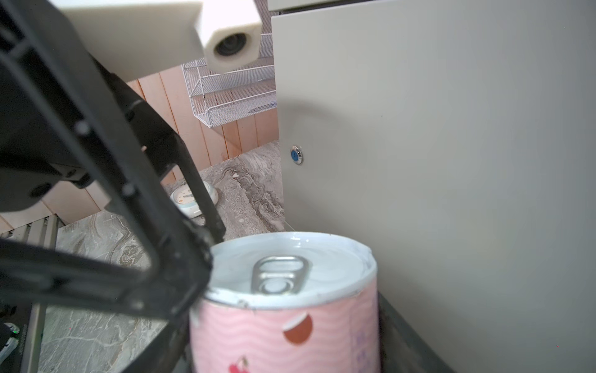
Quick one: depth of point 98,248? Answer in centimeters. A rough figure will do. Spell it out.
Forty-two centimetres.

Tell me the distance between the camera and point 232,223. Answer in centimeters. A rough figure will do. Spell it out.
Forty-four centimetres.

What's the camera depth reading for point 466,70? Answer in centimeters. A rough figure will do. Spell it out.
Thirteen centimetres.

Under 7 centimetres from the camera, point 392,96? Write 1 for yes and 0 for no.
0

